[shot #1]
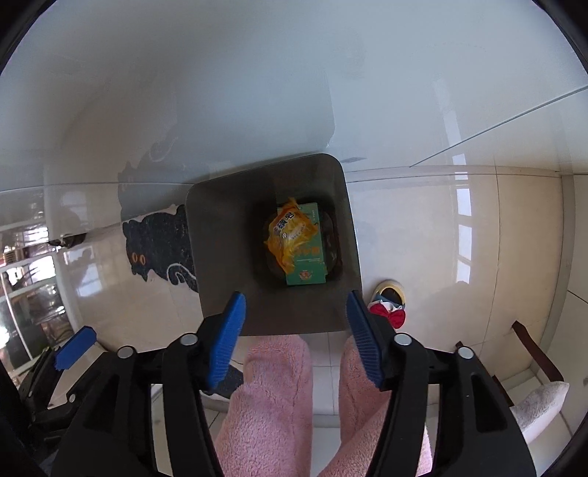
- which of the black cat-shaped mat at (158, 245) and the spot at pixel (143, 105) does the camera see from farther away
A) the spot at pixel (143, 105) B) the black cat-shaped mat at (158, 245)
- B
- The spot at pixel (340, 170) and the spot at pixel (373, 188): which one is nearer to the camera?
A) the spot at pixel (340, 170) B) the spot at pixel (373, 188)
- A
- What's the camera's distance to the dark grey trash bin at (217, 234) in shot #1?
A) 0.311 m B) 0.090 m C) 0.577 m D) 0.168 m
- A
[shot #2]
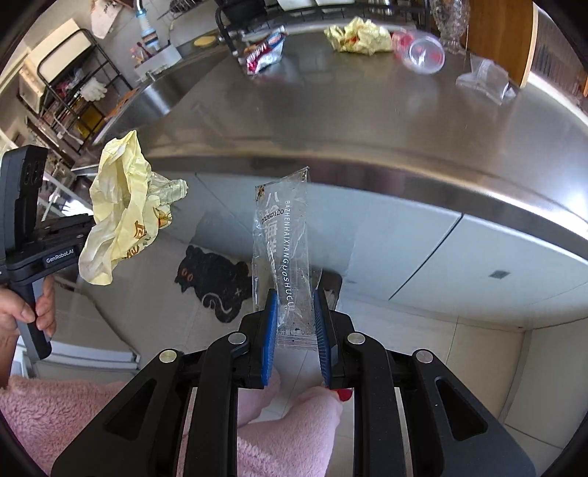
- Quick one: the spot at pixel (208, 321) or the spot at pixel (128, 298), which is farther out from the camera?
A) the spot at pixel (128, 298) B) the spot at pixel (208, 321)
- A
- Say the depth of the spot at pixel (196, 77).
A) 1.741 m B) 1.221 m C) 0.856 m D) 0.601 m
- D
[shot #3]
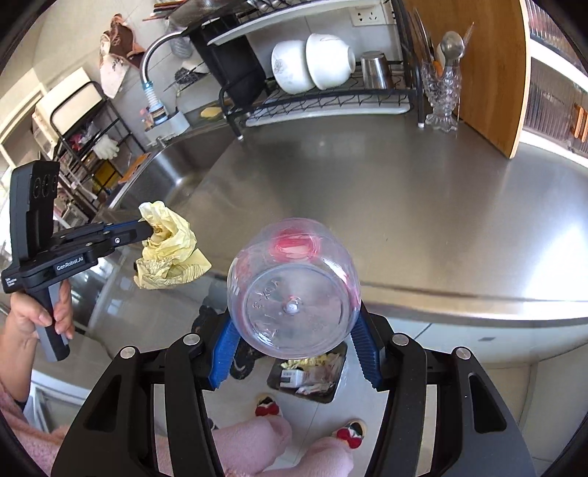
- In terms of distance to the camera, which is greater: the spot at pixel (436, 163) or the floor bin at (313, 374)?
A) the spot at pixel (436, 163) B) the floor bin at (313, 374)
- B
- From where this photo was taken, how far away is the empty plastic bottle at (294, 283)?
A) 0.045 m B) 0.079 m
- B
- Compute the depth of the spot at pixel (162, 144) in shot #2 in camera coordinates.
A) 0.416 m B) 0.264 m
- B
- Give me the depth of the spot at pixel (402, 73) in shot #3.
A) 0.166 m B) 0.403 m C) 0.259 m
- B
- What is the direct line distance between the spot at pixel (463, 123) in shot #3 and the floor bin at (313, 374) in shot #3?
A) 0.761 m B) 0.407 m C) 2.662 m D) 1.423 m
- A
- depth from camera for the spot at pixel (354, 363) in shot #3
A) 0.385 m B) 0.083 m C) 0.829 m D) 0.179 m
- C
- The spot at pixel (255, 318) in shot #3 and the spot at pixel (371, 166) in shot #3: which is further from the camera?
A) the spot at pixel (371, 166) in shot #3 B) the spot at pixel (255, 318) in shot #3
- A
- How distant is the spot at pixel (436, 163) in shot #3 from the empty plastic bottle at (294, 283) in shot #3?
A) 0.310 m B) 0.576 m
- A
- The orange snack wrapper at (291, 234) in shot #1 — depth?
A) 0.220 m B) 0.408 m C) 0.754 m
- B
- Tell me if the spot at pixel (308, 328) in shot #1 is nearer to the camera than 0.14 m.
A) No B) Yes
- A
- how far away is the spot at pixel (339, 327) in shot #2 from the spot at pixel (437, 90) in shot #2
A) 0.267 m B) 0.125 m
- A
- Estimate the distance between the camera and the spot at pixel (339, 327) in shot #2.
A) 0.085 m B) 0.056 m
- A
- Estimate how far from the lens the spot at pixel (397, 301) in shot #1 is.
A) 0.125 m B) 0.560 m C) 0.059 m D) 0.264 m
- B
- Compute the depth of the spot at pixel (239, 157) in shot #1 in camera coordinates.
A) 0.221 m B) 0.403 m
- A
